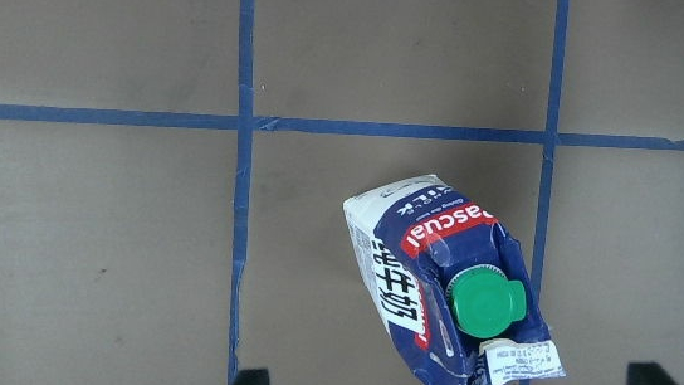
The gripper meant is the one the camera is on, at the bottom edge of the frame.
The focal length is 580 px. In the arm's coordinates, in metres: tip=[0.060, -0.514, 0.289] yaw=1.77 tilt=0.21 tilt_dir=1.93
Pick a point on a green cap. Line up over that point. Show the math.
Green cap: at (487, 302)
Where the gripper would land: (338, 216)
Gap right in the picture ≈ 0.050 m
Gap up in the picture ≈ -0.014 m
Picture right, in the arm's axes = (cos(yaw), sin(yaw)) = (cos(1.77), sin(1.77)) = (-0.198, 0.980)
Picture up, in the arm's axes = (-sin(yaw), cos(yaw)) = (-0.980, -0.198)
Move = gap right · picture right + gap up · picture up = 0.050 · (-0.198, 0.980) + (-0.014) · (-0.980, -0.198) = (0.004, 0.052) m
New position = tip + move = (0.060, -0.514) + (0.004, 0.052) = (0.064, -0.462) m
Distance to move = √(0.004² + 0.052²) = 0.052 m
Lined up already (within 0.02 m)? 0.052 ≥ 0.02, so no
